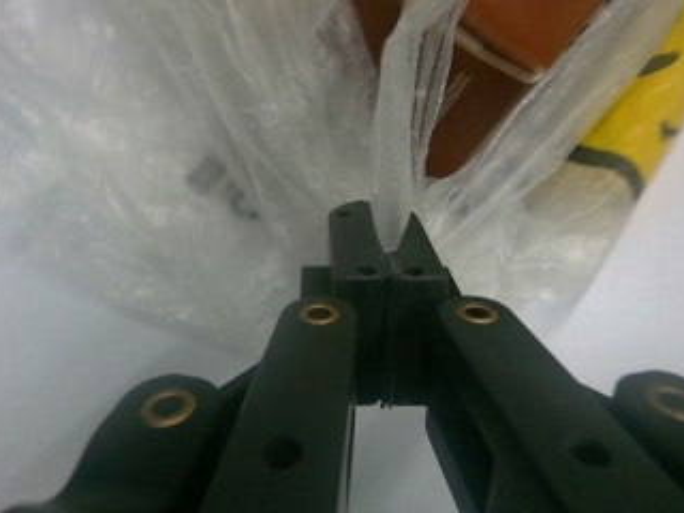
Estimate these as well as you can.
Question: is the plastic bag @ (204,137) more distant from the lens than point (289,319)
Answer in JSON.
Answer: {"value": true}

Question: How far apart are the plastic bag @ (204,137) and point (338,201) in real space, point to point? [centimeters] Answer in JSON.
Answer: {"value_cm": 4.2}

Question: whether point (529,41) is farther from the viewer than point (351,122)
Answer in JSON.
Answer: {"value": false}

Question: how far away is point (535,240) from the camera in this shot
[centimeters] Answer in JSON.
Answer: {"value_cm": 13.8}

